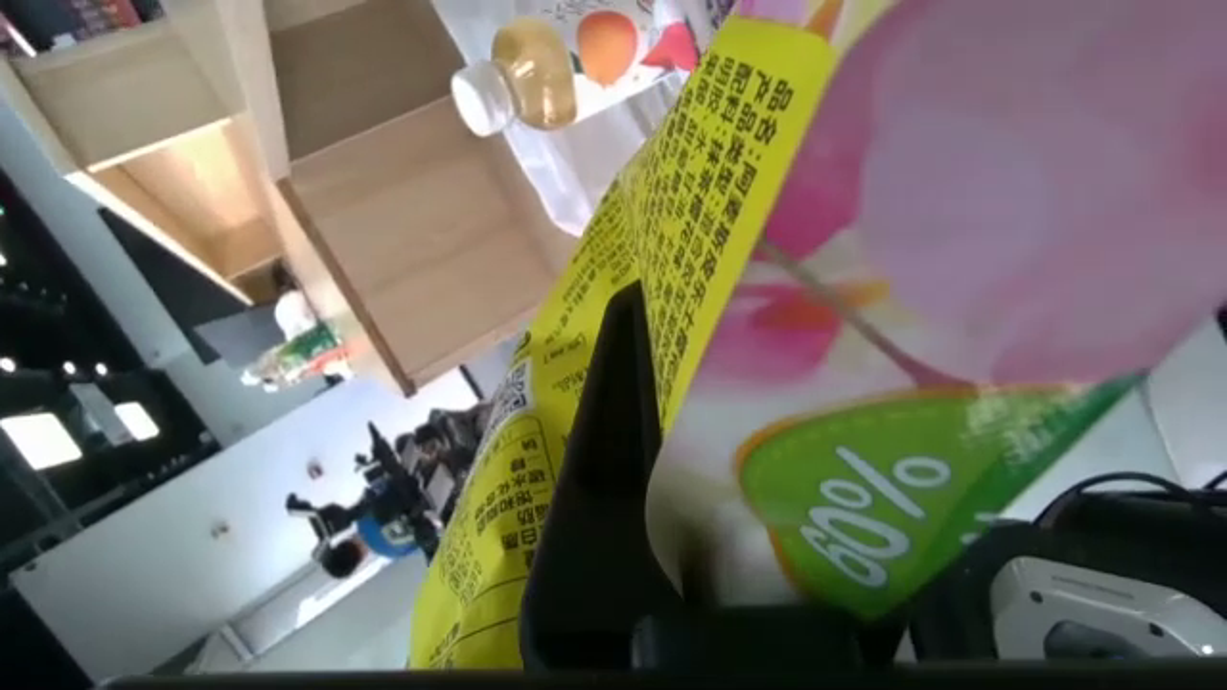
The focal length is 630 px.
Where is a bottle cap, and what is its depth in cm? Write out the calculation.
Location: (484, 96)
Edge pixels: (467, 66), (499, 129)
Size in the image = √((499 − 467)² + (129 − 66)²) = 71 px
Actual size ≈ 3.9 cm
Depth = focal length × actual size / size in the image = 630 × 3.9 / 71 = 34.6 cm
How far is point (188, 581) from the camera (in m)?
4.189
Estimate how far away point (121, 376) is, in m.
4.956
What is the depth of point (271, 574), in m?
4.369
